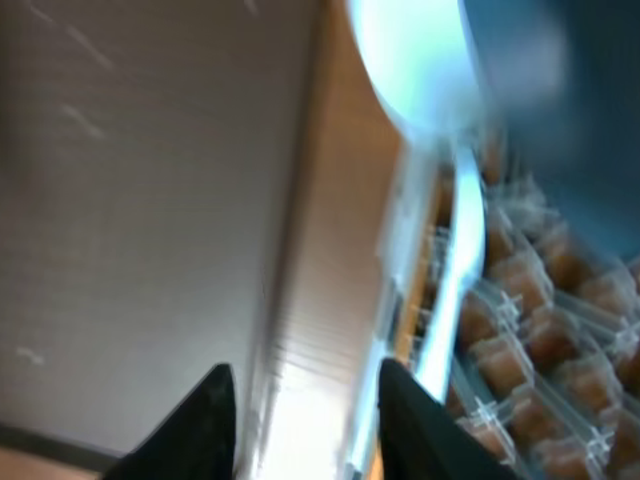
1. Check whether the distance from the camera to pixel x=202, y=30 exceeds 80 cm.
no
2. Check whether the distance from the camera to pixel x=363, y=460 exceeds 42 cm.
no
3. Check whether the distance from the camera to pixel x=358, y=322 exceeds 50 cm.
no
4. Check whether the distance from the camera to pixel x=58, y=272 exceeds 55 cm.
no
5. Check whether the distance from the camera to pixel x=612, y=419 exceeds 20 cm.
yes
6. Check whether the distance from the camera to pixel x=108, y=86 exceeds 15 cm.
yes
